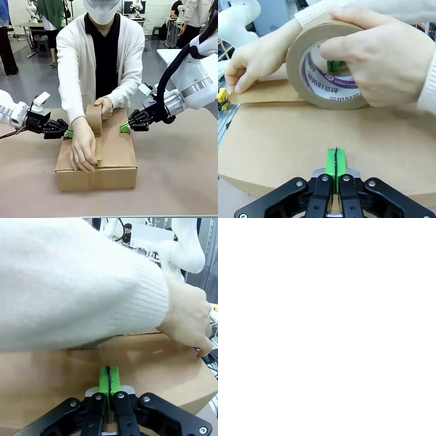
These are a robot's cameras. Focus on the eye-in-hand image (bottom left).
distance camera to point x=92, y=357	18.5 cm
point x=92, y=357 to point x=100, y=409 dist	10.0 cm
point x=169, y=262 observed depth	63.1 cm
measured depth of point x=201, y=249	52.5 cm
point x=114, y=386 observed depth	11.4 cm
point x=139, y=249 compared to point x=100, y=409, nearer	point x=100, y=409
